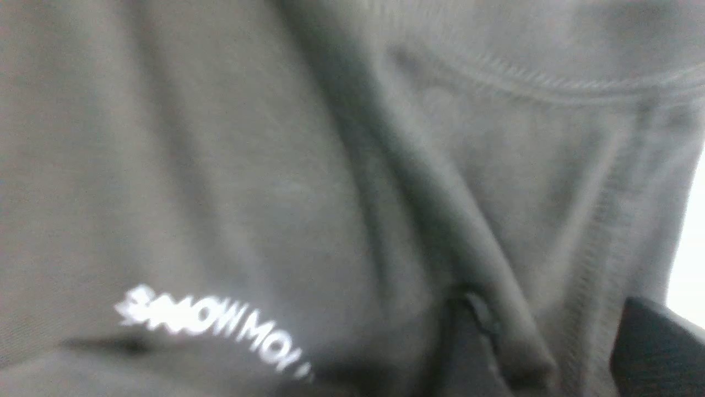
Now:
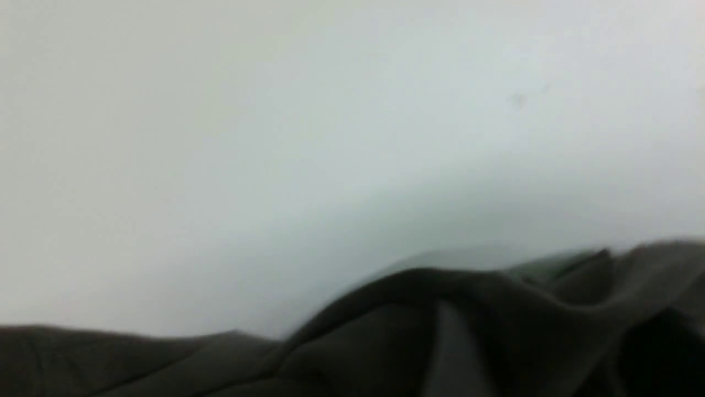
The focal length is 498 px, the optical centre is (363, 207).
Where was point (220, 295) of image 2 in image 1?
out of view
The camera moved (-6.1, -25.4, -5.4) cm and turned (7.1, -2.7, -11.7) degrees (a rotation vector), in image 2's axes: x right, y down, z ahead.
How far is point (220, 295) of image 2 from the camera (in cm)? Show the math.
In image 1: out of view, so can't triangulate
Depth by eye ≈ 17.7 cm
